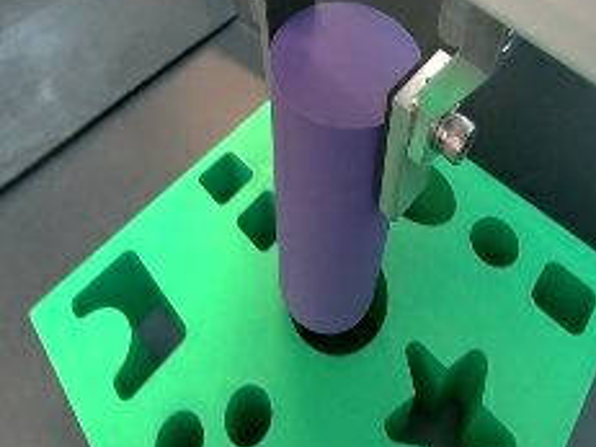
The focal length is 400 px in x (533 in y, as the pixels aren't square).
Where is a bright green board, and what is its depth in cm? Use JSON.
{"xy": [494, 308], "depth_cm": 20.5}
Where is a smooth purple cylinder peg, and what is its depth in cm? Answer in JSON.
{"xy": [334, 65], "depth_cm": 13.0}
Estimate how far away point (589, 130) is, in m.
0.241
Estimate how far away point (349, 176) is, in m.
0.135
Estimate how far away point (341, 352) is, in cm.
24.7
